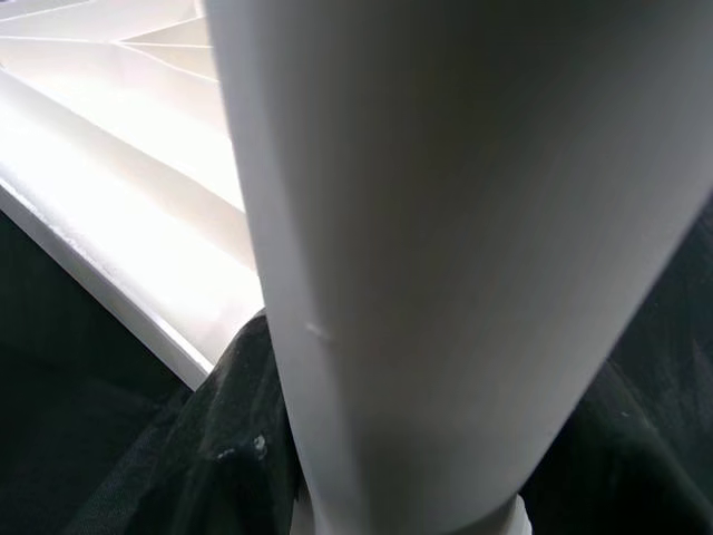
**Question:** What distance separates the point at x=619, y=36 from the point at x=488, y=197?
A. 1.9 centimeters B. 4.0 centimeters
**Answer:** A. 1.9 centimeters

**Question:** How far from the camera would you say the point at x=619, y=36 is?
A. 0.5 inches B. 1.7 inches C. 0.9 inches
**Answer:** B. 1.7 inches

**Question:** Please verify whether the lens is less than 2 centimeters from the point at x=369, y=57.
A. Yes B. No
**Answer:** B. No

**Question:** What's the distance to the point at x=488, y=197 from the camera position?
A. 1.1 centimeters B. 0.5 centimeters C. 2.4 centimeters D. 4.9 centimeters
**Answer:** D. 4.9 centimeters

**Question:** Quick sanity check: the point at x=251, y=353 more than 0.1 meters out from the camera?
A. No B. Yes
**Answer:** A. No

